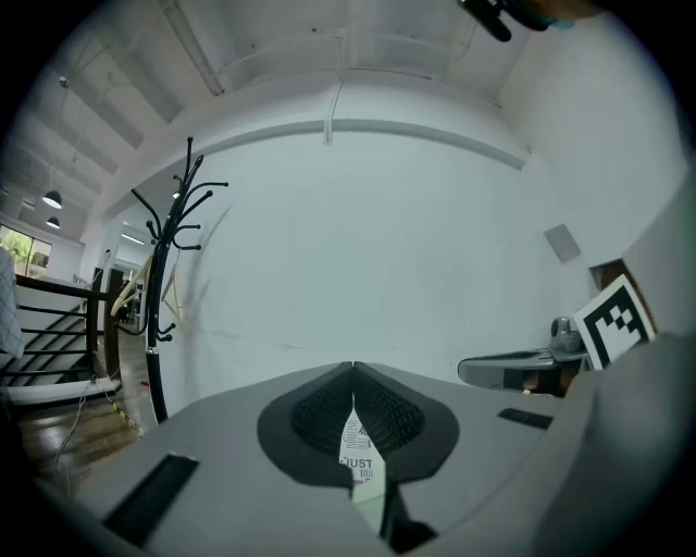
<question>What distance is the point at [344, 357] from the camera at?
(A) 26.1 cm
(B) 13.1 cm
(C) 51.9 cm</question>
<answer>(C)</answer>
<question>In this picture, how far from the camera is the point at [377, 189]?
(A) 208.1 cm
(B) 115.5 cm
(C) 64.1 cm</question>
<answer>(C)</answer>
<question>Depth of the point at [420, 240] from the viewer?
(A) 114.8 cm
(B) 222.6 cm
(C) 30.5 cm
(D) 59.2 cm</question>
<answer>(D)</answer>
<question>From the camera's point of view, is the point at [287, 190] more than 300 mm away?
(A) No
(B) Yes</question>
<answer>(B)</answer>
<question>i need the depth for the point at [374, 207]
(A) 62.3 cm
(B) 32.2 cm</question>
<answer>(A)</answer>
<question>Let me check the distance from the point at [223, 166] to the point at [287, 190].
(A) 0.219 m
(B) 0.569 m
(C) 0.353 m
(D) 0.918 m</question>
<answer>(B)</answer>
